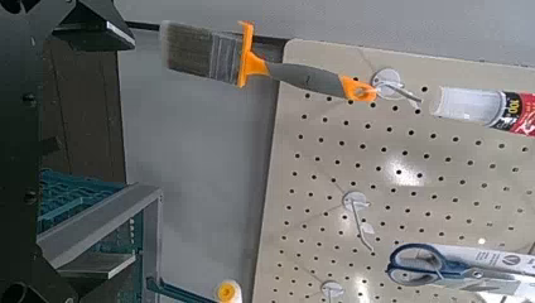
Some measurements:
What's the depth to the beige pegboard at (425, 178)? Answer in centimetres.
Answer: Around 38.3 cm.
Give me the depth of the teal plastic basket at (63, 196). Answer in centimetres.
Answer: Around 27.2 cm.
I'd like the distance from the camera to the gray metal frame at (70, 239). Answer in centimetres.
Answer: Around 19.6 cm.
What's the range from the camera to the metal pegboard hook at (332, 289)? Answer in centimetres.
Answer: Around 47.0 cm.
